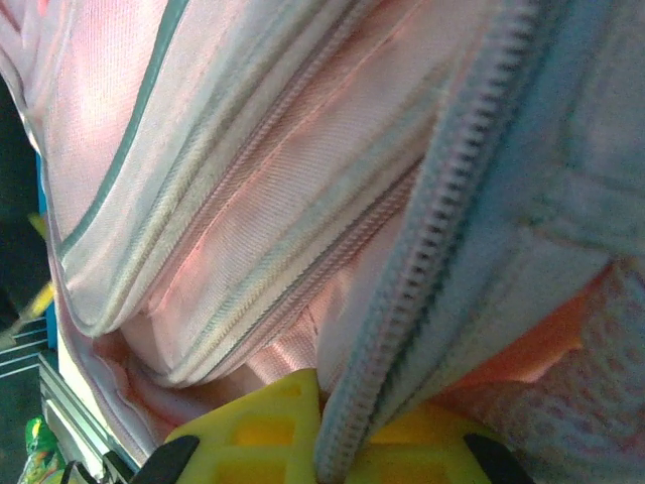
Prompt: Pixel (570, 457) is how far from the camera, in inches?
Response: 2.5

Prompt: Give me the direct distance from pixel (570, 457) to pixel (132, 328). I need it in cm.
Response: 13.9

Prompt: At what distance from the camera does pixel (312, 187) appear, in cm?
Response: 8.7

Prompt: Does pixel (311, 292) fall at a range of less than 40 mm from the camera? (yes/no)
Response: No.

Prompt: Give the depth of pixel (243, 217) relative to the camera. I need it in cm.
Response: 10.4

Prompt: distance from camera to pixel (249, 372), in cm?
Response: 11.5

